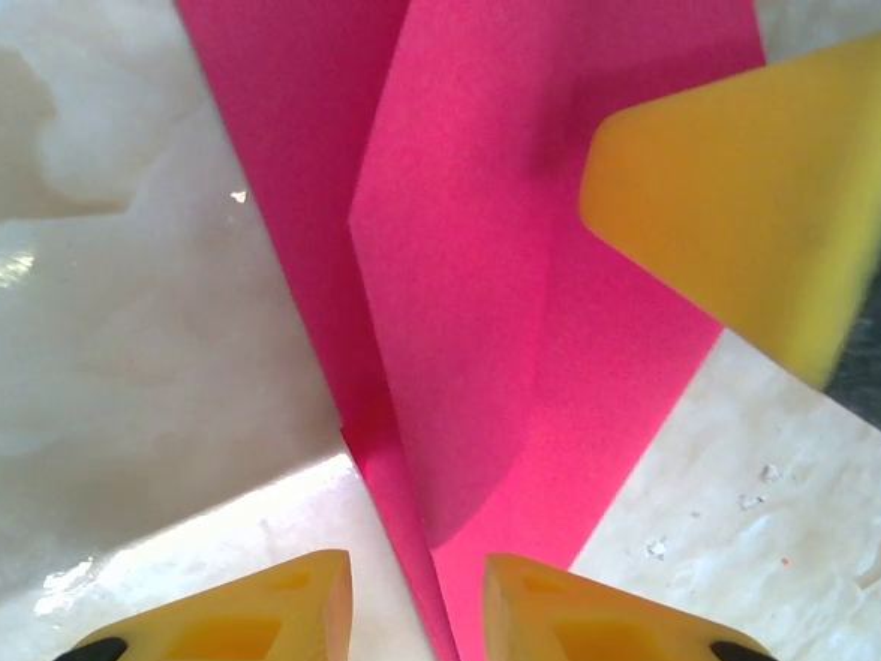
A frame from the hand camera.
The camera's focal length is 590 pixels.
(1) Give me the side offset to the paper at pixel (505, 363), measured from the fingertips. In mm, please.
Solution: It's 18 millimetres right.
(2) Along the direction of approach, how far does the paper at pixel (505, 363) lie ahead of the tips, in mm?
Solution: Looks like 44 millimetres.
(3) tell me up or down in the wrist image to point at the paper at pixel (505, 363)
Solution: It's up.
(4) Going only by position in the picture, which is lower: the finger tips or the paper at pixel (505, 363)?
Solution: In the picture, the finger tips appear lower than the paper at pixel (505, 363).
